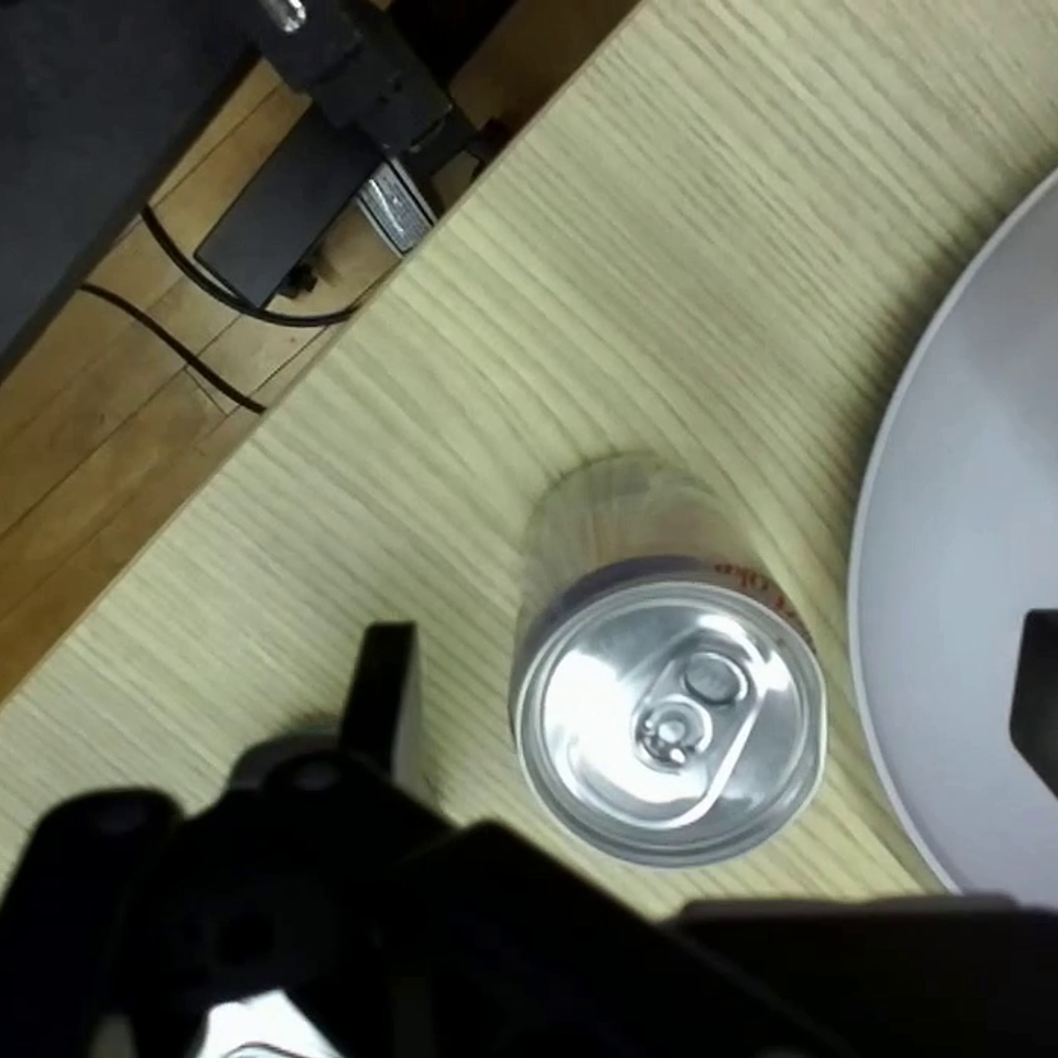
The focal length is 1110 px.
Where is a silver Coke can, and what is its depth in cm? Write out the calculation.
Pixel: (665, 658)
Endpoints: (516, 661), (817, 661)
Size in the image = 817 − 516 = 301 px
Actual size ≈ 5.2 cm
Depth = focal length × actual size / size in the image = 1110 × 5.2 / 301 = 19.2 cm
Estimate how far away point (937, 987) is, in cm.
8.9
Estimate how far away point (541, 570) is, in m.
0.233
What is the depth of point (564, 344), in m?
0.280
